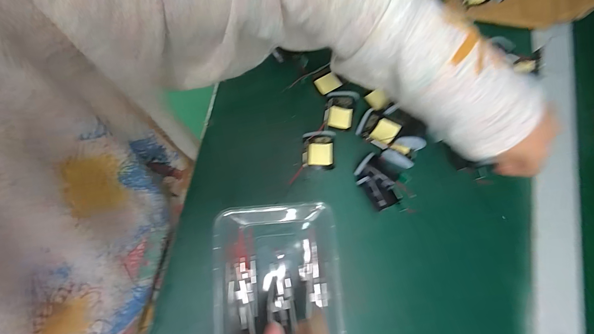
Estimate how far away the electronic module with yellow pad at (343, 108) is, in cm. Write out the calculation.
Edges: (341, 90), (341, 130)
Physical size ≈ 4.7 cm
Size in the image = 130 − 90 = 40 px
Focal length ≈ 280 px
Distance from the camera = focal length × physical size ÷ size in the image = 280 × 4.7 ÷ 40 = 32.9 cm
